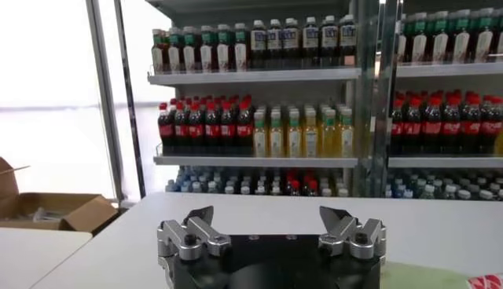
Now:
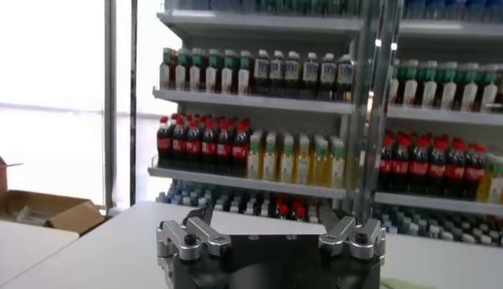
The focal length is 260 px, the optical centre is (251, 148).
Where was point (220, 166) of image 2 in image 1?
[226, 148]
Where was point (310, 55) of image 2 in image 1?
[308, 20]
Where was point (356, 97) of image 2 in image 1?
[361, 60]
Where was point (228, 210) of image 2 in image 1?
[238, 191]
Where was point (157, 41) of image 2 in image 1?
[145, 23]
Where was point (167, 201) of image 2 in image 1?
[176, 189]
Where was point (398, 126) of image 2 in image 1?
[405, 85]
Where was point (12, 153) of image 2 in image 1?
[17, 156]
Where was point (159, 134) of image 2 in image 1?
[160, 122]
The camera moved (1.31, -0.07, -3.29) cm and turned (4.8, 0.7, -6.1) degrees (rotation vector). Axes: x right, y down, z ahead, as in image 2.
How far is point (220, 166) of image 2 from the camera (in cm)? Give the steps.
In image 1: (226, 148)
Lens distortion: small
Corrected for the turn = (226, 148) rotated by (-4.8, -0.7, 6.1) degrees = (222, 167)
Parallax in x = 222 - 220 = 2 px, too small to triangulate
Depth by eye ≈ 117.1 cm
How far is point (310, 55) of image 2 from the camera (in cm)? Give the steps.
In image 1: (308, 20)
Lens distortion: small
Corrected for the turn = (308, 20) rotated by (-4.8, -0.7, 6.1) degrees = (314, 53)
Parallax in x = 314 - 310 = 4 px, too small to triangulate
Depth by eye ≈ 109.2 cm
